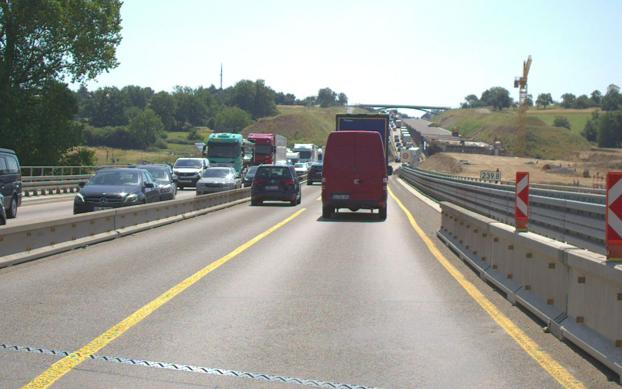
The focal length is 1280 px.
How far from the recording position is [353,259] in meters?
21.7

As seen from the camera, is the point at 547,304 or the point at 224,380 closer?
the point at 224,380

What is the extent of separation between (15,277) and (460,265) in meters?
7.28

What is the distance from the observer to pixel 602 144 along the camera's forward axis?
395 inches

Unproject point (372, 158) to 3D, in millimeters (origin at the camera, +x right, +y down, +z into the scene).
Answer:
(1791, -1043, 37338)

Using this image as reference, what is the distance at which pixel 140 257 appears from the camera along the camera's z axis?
2119cm

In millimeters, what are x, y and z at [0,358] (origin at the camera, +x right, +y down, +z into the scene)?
(-2419, 1270, 9967)

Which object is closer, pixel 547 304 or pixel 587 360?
pixel 587 360

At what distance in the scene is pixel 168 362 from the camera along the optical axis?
32.7ft

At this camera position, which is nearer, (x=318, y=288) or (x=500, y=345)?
(x=500, y=345)

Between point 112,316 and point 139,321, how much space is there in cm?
54

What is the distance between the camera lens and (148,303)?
14.1 metres

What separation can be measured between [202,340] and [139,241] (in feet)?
48.0

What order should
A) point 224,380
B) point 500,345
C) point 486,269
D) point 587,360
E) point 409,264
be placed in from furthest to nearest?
1. point 409,264
2. point 486,269
3. point 500,345
4. point 587,360
5. point 224,380

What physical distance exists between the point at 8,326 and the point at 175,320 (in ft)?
5.43

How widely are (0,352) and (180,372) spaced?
1.71 meters

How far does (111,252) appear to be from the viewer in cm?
2202

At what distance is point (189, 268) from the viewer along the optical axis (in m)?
19.0

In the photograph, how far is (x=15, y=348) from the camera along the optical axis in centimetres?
1065

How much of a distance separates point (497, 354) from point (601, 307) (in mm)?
938

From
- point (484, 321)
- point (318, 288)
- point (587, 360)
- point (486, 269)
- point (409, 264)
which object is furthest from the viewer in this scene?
point (409, 264)

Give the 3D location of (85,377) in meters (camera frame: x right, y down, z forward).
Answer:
(-1.62, 1.30, 9.19)

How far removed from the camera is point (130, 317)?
1280cm
